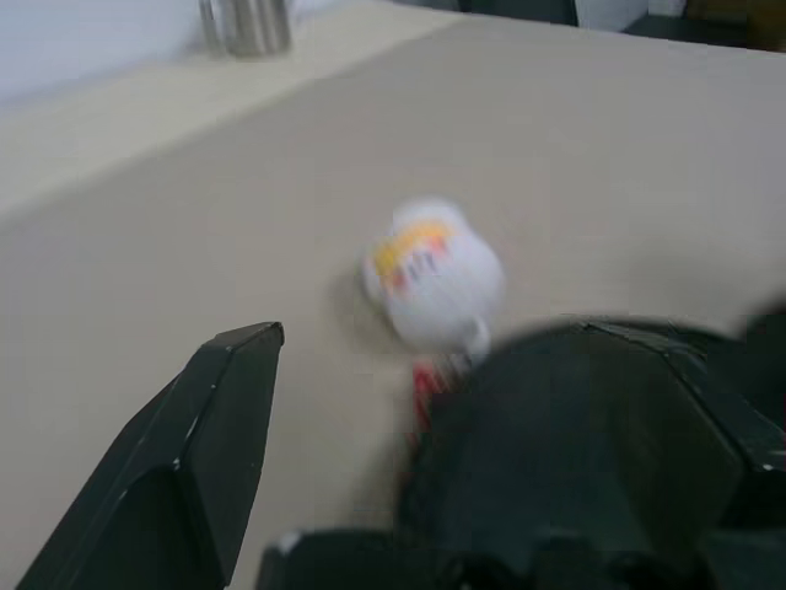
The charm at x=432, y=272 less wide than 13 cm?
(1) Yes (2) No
1
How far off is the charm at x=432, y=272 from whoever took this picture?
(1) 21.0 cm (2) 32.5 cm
1
